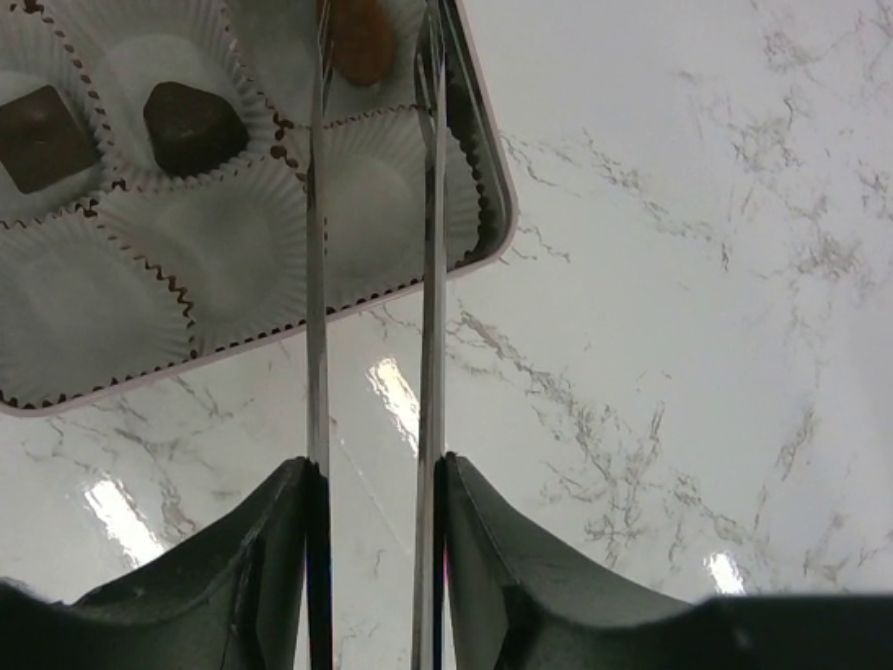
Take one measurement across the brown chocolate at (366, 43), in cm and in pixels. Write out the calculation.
Actual span ≈ 2.3 cm
Endpoints: (333, 43), (396, 43)
Apparent span = 396 - 333 = 63 px
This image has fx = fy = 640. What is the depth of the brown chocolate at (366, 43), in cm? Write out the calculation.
Distance = focal length × actual span / apparent span = 640 × 2.3 / 63 = 23.4 cm
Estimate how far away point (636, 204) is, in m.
0.291
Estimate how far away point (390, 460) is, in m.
0.274
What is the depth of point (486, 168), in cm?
22.7
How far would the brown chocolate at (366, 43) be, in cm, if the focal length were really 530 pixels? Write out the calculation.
Distance = focal length × actual span / apparent span = 530 × 2.3 / 63 = 19.3 cm
